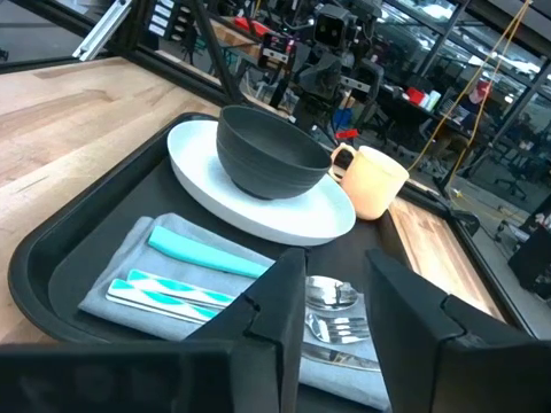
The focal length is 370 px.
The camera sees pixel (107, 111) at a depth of 20.8 in.
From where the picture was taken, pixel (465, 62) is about 147.0 in away.
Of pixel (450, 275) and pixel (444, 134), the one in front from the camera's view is pixel (450, 275).
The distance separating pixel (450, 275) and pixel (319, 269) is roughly 10.0 in.
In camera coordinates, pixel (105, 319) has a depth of 10.1 in.
